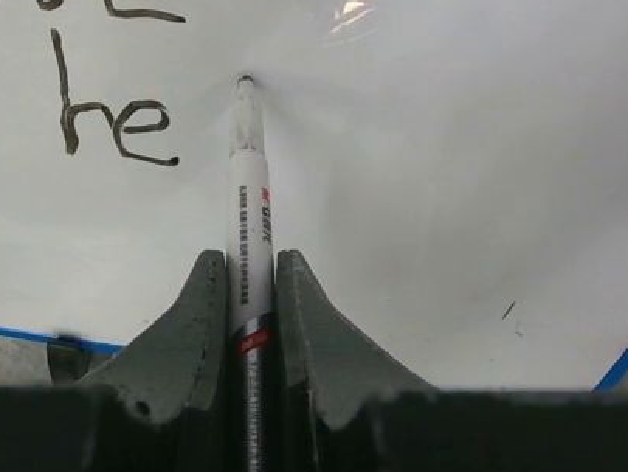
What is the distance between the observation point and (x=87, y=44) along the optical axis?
173mm

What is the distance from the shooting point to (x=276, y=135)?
0.633ft

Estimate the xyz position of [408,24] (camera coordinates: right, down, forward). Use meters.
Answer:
(0.023, -0.052, 0.163)

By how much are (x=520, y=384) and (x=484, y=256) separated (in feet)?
0.26

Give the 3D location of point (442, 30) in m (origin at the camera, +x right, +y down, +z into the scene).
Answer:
(0.031, -0.051, 0.164)

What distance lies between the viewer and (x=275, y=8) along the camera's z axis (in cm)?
16.2

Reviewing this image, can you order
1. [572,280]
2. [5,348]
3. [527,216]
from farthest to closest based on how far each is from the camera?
[5,348] > [572,280] > [527,216]

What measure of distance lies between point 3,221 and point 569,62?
0.618 feet

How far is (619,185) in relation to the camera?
199 mm

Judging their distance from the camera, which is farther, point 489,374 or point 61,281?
point 489,374

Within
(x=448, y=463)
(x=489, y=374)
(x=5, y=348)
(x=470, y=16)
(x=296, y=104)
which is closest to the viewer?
(x=448, y=463)

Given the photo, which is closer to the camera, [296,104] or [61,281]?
[296,104]

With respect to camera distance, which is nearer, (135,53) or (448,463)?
(448,463)

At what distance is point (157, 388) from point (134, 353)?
1.5 cm

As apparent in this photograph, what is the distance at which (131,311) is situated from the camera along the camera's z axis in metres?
0.26

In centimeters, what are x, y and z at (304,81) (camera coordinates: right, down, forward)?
(-0.3, -4.2, 17.8)

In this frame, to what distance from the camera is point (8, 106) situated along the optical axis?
0.626 ft

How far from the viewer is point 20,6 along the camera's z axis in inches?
6.51

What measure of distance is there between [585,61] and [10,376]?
278 millimetres

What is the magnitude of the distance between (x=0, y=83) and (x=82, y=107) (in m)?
0.02

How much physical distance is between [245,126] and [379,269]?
9.0 cm

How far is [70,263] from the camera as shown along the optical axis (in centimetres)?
24.4

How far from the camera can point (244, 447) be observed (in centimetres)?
9.7
